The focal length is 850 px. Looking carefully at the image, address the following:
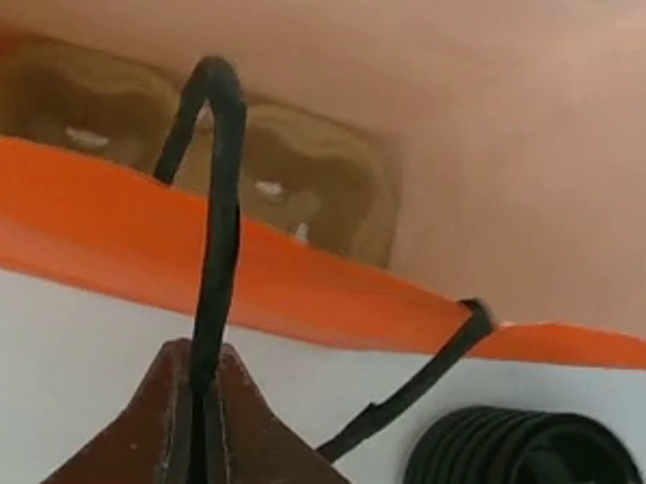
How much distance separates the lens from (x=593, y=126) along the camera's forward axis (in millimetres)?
294

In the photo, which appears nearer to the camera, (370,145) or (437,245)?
(437,245)

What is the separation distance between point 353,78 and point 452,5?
6.8cm

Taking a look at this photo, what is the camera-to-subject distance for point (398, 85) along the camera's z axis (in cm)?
35.5

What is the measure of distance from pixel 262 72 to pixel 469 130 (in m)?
0.09

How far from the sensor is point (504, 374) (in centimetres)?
48.4

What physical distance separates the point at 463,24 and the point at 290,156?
4.66 inches

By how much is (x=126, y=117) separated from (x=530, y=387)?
0.27 metres

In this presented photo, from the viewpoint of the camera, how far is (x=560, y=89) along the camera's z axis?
1.002ft

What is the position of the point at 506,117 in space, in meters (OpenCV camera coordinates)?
(0.067, -0.046, 0.329)

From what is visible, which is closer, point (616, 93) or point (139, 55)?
point (616, 93)

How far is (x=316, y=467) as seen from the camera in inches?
3.55

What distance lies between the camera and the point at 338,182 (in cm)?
40.3

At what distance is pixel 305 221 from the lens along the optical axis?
40.7 centimetres

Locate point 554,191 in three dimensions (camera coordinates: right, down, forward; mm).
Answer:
(79, -17, 306)

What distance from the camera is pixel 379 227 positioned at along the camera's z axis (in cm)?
39.7
